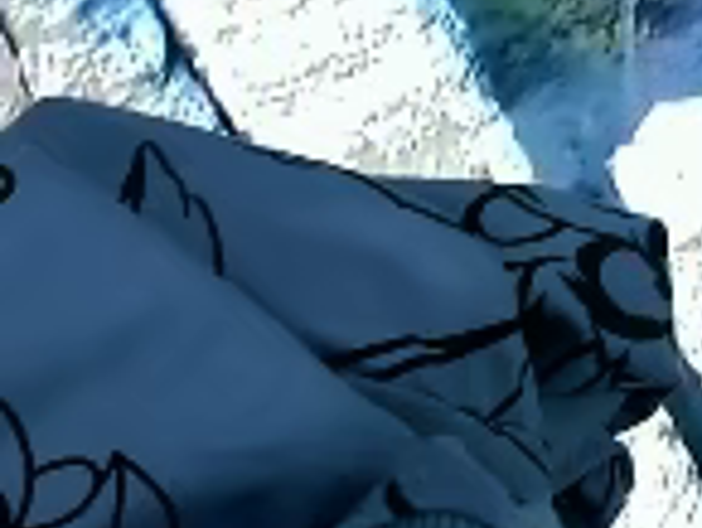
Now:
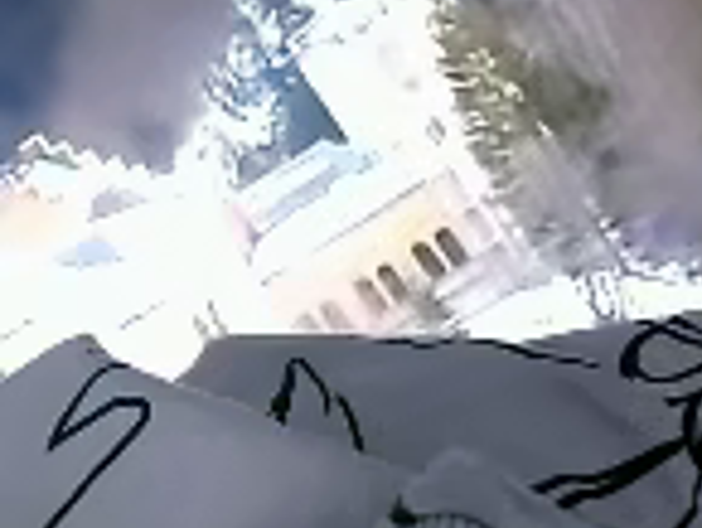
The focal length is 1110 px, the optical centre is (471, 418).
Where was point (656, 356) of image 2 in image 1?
[497, 217]
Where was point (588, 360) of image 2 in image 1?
[435, 211]
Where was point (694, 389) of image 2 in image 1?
[530, 258]
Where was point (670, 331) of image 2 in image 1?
[512, 197]
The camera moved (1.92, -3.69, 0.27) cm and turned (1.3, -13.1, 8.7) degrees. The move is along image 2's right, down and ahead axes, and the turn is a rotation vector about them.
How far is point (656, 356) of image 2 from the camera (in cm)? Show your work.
Same point in image 1: (497, 217)
Lens distortion: small
With the camera's turn undone = (497, 217) rotated by (-1.3, 13.1, -8.7) degrees = (725, 216)
Disparity in y = 216 - 356 = -140 px
Pixels from centre = 216 - 418 = -202 px
Depth = (focal length * move down - pixels from centre * move ahead) / disparity = (1110 * (-3.69) - (-202) * 0.27) / (-140) = (-4095.9 - (-54.54)) / (-140) = -4041.36 / (-140) = 28.9 cm
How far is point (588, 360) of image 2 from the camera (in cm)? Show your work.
Same point in image 1: (435, 211)
Lens distortion: small
With the camera's turn undone = (435, 211) rotated by (-1.3, 13.1, -8.7) degrees = (661, 222)
Disparity in y = 222 - 360 = -138 px
Pixels from centre = 222 - 418 = -196 px
Depth = (focal length * move down - pixels from centre * move ahead) / disparity = (1110 * (-3.69) - (-196) * 0.27) / (-138) = (-4095.9 - (-52.92)) / (-138) = -4042.98 / (-138) = 29.3 cm
